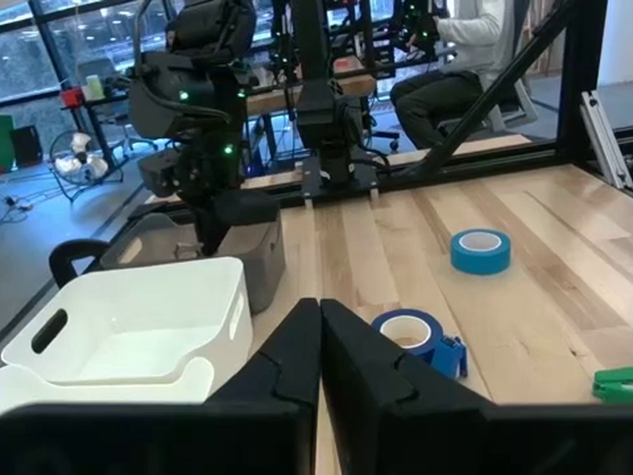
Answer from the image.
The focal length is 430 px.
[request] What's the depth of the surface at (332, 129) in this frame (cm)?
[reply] Approx. 65.8 centimetres.
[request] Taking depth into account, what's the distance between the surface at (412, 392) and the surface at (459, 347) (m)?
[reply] Approx. 0.296 metres.
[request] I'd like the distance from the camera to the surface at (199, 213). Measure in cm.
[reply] Approx. 48.9 centimetres.
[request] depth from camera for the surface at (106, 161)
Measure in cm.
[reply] Approx. 400.8 centimetres.
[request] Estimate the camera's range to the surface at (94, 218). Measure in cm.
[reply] Approx. 331.0 centimetres.
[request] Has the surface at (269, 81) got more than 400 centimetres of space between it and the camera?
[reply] No.
